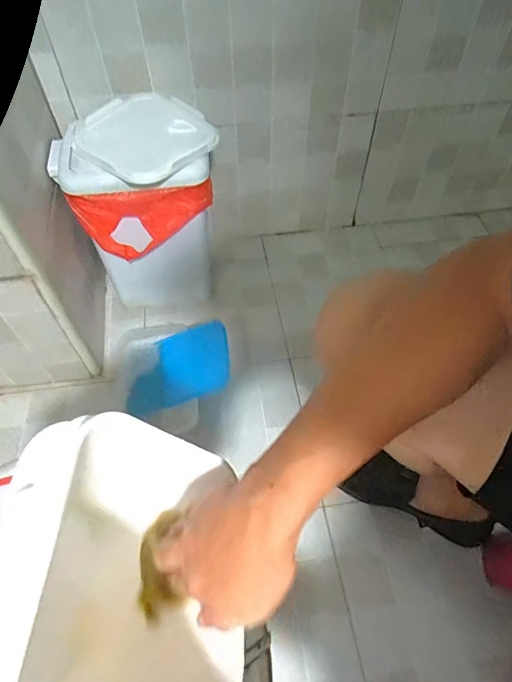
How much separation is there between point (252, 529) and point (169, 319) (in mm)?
693

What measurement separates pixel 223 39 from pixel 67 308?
55.0cm

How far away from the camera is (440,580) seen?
0.634m

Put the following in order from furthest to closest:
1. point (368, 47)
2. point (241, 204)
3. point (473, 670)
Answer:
point (241, 204), point (368, 47), point (473, 670)

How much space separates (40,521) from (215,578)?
138mm

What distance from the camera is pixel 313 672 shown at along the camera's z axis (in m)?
0.587

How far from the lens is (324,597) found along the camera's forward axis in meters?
0.625

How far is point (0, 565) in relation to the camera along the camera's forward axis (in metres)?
0.266

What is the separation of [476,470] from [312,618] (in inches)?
14.75

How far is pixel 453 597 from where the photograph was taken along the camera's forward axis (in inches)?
24.30

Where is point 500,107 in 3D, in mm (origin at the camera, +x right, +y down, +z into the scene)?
(541, -518, 936)

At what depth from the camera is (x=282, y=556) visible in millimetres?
309

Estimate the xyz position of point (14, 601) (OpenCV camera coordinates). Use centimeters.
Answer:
(-13.7, 14.8, 24.0)

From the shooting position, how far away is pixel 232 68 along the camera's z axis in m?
0.789

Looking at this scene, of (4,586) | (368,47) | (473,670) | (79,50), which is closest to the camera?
(4,586)

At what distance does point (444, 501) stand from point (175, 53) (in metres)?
0.877

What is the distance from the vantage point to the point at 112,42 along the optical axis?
0.733 meters

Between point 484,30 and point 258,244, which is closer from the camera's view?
point 484,30

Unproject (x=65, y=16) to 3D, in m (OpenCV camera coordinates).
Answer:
(-0.314, -0.534, 0.695)

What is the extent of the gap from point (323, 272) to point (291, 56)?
1.410ft

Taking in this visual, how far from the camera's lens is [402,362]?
1.071ft

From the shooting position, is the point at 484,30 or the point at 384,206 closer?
the point at 484,30

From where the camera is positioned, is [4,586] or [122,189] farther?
[122,189]
